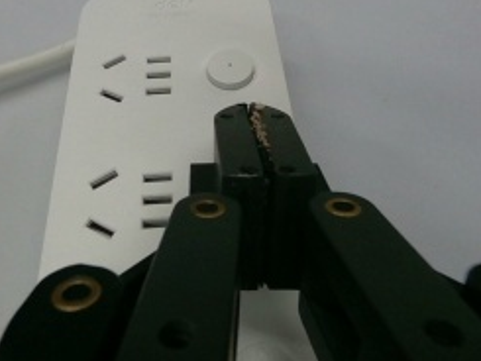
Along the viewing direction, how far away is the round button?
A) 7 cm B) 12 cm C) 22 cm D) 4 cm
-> B
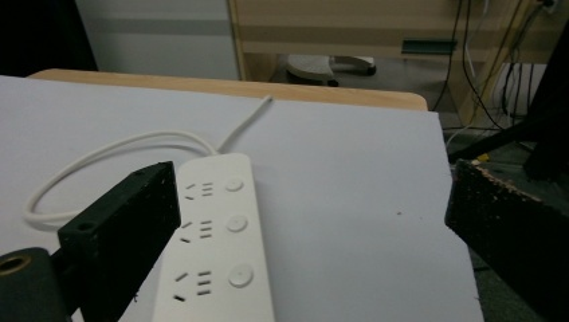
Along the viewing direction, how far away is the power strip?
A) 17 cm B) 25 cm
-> A
